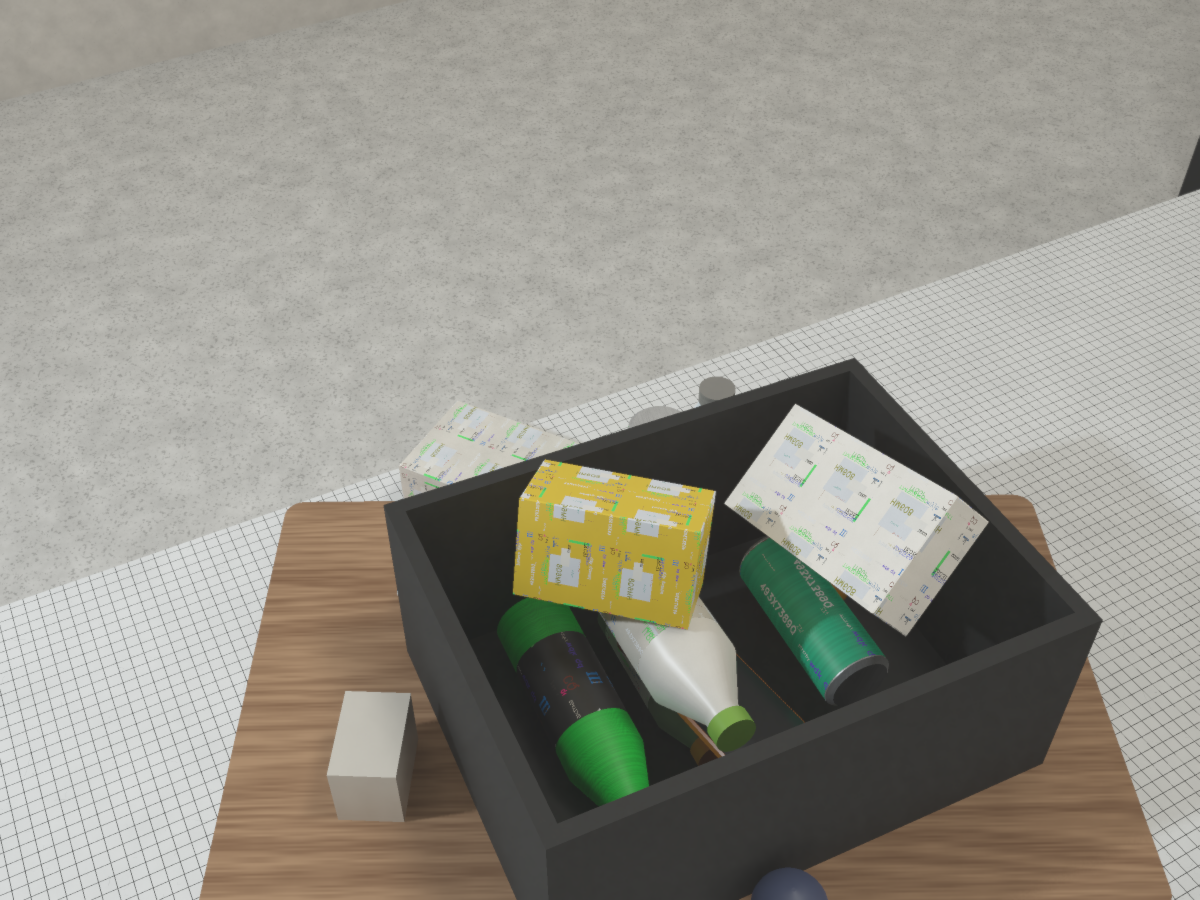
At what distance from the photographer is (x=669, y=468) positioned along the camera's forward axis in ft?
3.365

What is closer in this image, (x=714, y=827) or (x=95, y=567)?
(x=714, y=827)

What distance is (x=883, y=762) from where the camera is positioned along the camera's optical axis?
2.803 ft

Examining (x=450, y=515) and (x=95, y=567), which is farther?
(x=95, y=567)

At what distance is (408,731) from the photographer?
37.25 inches

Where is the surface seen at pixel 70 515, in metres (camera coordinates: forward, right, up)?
(2.086, -0.851, -0.105)

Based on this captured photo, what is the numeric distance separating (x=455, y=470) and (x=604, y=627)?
20.1cm

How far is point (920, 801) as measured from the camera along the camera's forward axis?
3.025 ft

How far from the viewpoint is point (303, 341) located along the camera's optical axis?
7.905 feet

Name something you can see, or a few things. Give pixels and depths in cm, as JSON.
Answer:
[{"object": "block", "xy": [373, 756], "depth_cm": 91.2}]

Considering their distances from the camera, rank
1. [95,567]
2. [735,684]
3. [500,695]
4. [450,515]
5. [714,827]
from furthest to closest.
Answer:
[95,567] → [500,695] → [450,515] → [735,684] → [714,827]

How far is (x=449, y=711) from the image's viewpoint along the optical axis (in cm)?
93.0

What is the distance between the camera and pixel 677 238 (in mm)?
2654

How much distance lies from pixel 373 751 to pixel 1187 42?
10.320 ft

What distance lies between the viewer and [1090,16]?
11.138 ft

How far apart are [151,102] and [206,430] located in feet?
3.952

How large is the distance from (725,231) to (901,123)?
620 millimetres

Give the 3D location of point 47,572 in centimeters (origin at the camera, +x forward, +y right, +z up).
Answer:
(199.8, -85.0, -18.9)
